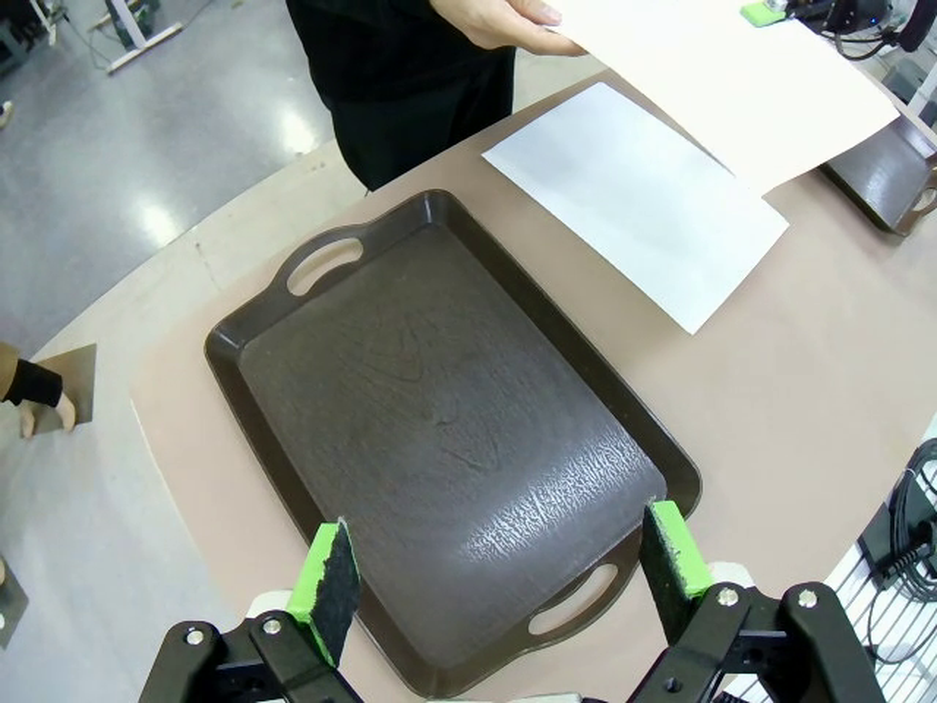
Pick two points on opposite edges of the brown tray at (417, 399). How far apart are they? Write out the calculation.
Physical size ≈ 25.8 cm
Edge pixels: (345, 518), (575, 327)
Size in pixels = √((575 - 345)² + (518 - 327)²) = 299 px
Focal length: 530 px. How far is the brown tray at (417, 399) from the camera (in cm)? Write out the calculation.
Depth = focal length × physical size / size in pixels = 530 × 25.8 / 299 = 45.7 cm
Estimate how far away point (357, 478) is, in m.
0.437
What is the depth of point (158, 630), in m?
1.195
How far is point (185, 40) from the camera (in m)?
2.239
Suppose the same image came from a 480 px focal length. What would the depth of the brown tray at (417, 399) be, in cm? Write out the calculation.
Depth = focal length × physical size / size in pixels = 480 × 25.8 / 299 = 41.4 cm
